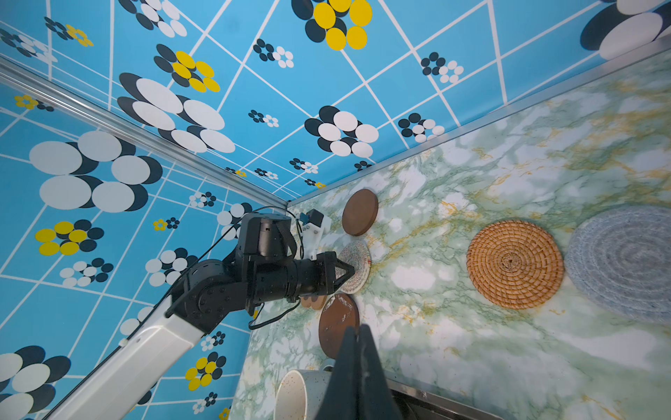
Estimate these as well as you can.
Based on this photo, what's the distance between the woven rattan round located at (x=516, y=263) and the pale grey coiled round located at (x=624, y=265)? Use a full sentence.
The real-world distance between the woven rattan round located at (x=516, y=263) and the pale grey coiled round located at (x=624, y=265) is approximately 0.092 metres.

How far is pixel (x=367, y=343) from me, looking through this camera? Use a full sentence.
From the viewpoint of this photo, pixel (x=367, y=343) is 0.079 metres away.

Are the camera and the pale grey coiled round located at (x=624, y=265) more than 0.1 metres apart?
yes

Q: distance between pixel (x=257, y=62) and pixel (x=219, y=191)? Tell me briefly.
Pixel (x=257, y=62) and pixel (x=219, y=191) sit about 0.509 metres from each other.

distance from camera to the woven rattan round located at (x=516, y=263)? Use a full sentence.
From the lens, the woven rattan round located at (x=516, y=263) is about 0.297 metres away.

What depth does the camera see pixel (x=210, y=217) at? Tell me briefly.
Pixel (x=210, y=217) has a depth from the camera of 0.771 metres.

